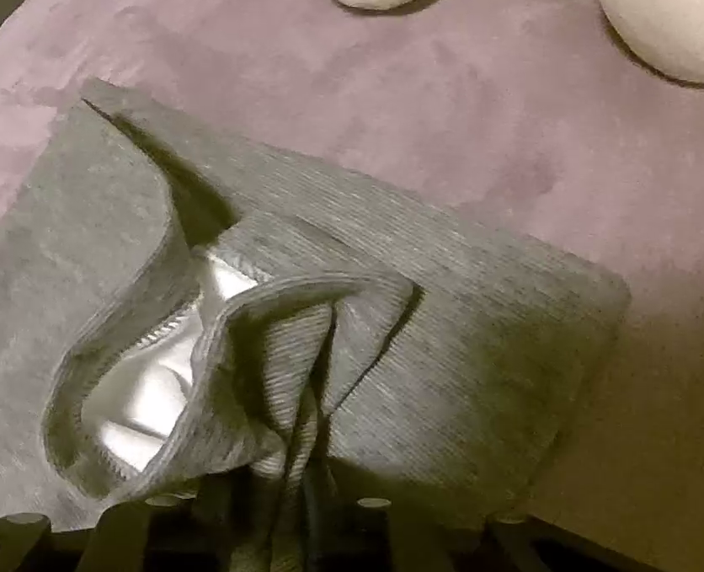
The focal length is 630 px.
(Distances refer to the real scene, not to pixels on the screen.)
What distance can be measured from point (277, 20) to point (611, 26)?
0.146 m

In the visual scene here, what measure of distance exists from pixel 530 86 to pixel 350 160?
0.217ft

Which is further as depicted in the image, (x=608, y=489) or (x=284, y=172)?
(x=284, y=172)

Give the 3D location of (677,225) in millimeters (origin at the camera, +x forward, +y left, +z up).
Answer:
(158, -91, 18)

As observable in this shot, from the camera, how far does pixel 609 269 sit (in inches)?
6.26

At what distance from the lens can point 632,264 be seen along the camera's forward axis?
0.517 ft

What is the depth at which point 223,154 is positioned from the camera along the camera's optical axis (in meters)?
0.223

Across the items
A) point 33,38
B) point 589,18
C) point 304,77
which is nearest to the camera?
point 589,18

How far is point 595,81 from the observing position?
0.189 meters

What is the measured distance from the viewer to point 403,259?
175mm

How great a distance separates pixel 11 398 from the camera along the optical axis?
211 mm

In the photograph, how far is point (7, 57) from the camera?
40.1 centimetres

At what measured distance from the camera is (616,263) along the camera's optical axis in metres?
0.159

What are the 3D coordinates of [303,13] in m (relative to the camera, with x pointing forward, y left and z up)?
(0.260, 0.019, 0.121)

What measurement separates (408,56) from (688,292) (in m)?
0.132

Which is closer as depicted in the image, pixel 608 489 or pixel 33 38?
pixel 608 489

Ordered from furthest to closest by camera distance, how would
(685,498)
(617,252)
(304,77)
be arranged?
1. (304,77)
2. (617,252)
3. (685,498)

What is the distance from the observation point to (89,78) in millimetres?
303

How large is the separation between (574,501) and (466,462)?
0.028m

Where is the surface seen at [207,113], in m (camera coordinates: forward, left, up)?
(0.249, 0.058, 0.072)

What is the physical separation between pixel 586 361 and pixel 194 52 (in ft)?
0.745

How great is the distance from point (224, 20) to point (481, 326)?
21.0 cm

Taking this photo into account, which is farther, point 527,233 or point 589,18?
point 589,18
